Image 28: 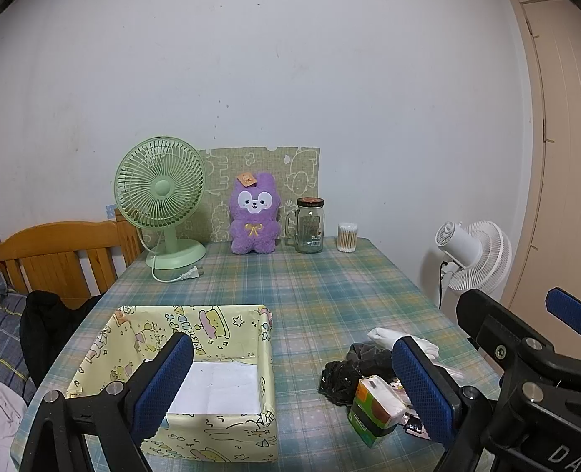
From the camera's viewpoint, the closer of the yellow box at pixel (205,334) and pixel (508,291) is the yellow box at pixel (205,334).
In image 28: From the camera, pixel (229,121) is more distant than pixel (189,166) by 5.4 inches.
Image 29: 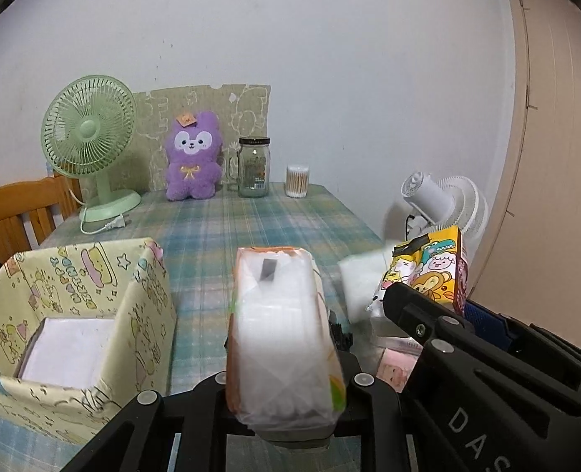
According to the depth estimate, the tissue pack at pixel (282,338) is 2.5 inches from the camera.
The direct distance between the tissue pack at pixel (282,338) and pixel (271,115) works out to 26.8 inches.
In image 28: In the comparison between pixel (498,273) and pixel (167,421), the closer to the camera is pixel (167,421).
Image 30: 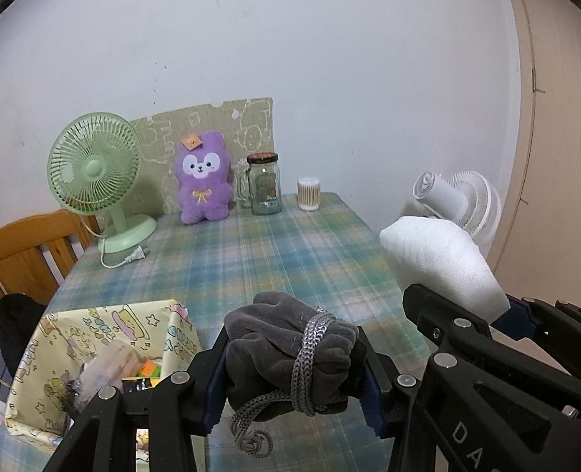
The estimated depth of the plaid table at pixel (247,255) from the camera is 18.4 inches.
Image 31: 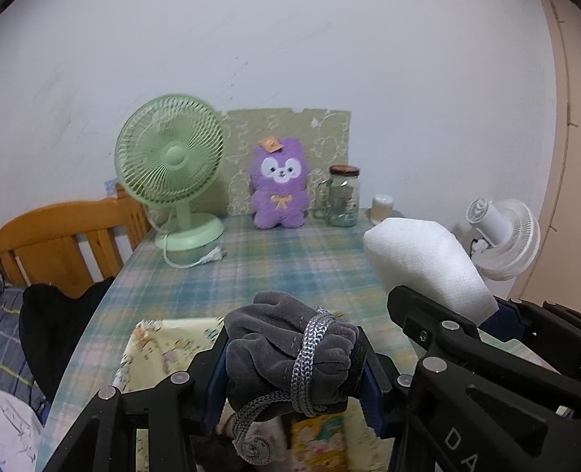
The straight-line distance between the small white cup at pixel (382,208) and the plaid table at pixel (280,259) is 11.9 inches.
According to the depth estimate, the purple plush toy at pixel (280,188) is 23.0 inches from the camera.
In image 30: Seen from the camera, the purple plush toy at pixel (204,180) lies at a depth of 22.5 inches.
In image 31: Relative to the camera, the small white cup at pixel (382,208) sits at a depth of 24.2 inches.
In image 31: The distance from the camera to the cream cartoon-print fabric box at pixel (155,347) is 8.3 inches.
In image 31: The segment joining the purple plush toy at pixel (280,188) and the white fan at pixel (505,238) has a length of 28.1 inches.
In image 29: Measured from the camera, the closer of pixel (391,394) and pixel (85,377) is pixel (391,394).
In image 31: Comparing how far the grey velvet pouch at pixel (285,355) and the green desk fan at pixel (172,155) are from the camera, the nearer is the grey velvet pouch.
